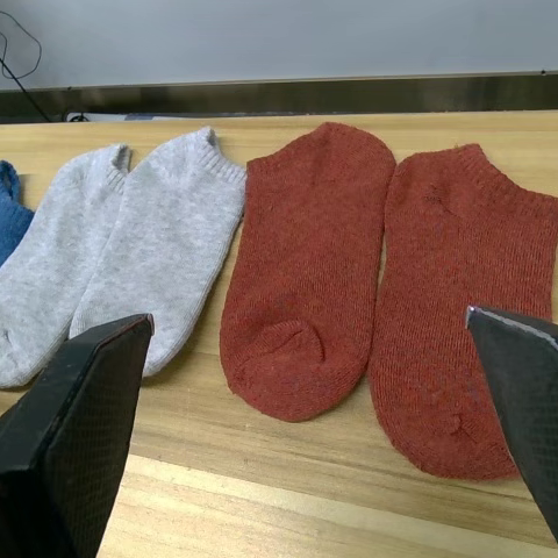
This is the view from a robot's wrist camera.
Q: From the camera's view, which of right or left makes the statement 'the rust red sock seen at (297,324) lies to the ___ of the light grey sock seen at (12,326)' true?
A: right
Q: Which of the two gets the smaller horizontal pixel coordinate, the light grey sock seen at (12,326) or the rust red sock seen at (297,324)?
A: the light grey sock
